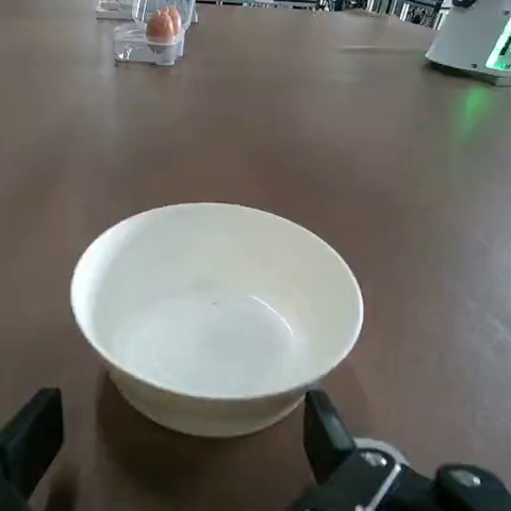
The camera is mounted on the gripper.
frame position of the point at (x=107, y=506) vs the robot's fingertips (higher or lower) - lower
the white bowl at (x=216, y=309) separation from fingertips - 2.7in
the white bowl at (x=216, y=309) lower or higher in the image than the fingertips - higher
